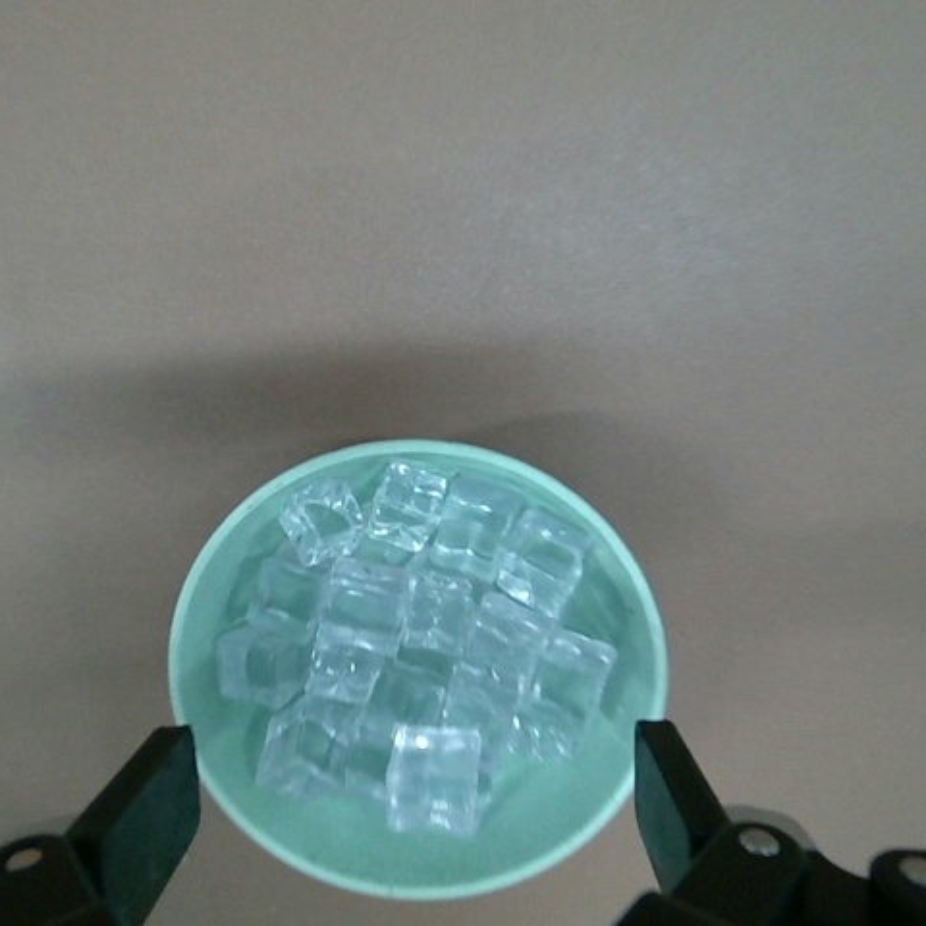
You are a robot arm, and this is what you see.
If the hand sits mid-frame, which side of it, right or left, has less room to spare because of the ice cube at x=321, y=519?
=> left
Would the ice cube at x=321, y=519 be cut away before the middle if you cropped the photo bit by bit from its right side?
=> no
